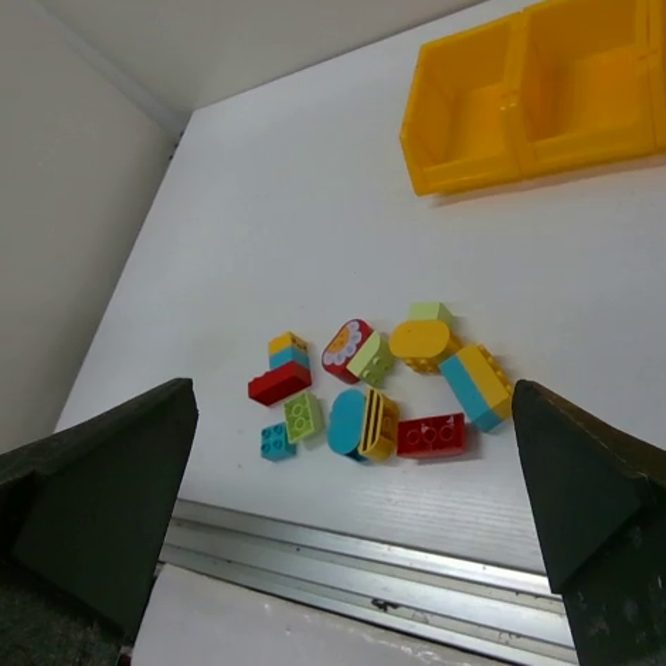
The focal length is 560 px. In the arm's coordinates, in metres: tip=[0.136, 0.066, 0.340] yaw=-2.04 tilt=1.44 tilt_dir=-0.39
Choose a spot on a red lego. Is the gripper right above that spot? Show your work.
Red lego: at (438, 435)
Going straight down, the gripper lands at: (613, 555)
Gap right in the image: about -0.117 m
Gap up in the image: about 0.103 m
Image right, in the arm's axes = (cos(yaw), sin(yaw)) = (cos(-2.04), sin(-2.04)) = (-0.452, -0.892)
Image up, in the arm's axes = (-sin(yaw), cos(yaw)) = (0.892, -0.452)
Move = gap right * image right + gap up * image up = -0.117 * (-0.452, -0.892) + 0.103 * (0.892, -0.452) = (0.145, 0.058) m
Goal = tip + move = (0.136, 0.066) + (0.145, 0.058) = (0.281, 0.124) m
Distance to move = sqrt(0.145^2 + 0.058^2) = 0.156 m
Lined up (within 0.02 m)? 0.156 >= 0.02, so no
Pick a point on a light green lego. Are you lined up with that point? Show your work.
Light green lego: at (302, 410)
Going straight down, the gripper lands at: (613, 555)
Gap right in the image: about -0.264 m
Gap up in the image: about 0.156 m
Image right, in the arm's axes = (cos(yaw), sin(yaw)) = (cos(-2.04), sin(-2.04)) = (-0.452, -0.892)
Image up, in the arm's axes = (-sin(yaw), cos(yaw)) = (0.892, -0.452)
Move = gap right * image right + gap up * image up = -0.264 * (-0.452, -0.892) + 0.156 * (0.892, -0.452) = (0.258, 0.165) m
Goal = tip + move = (0.136, 0.066) + (0.258, 0.165) = (0.394, 0.231) m
Distance to move = sqrt(0.258^2 + 0.165^2) = 0.306 m
Lined up (within 0.02 m)? 0.306 >= 0.02, so no
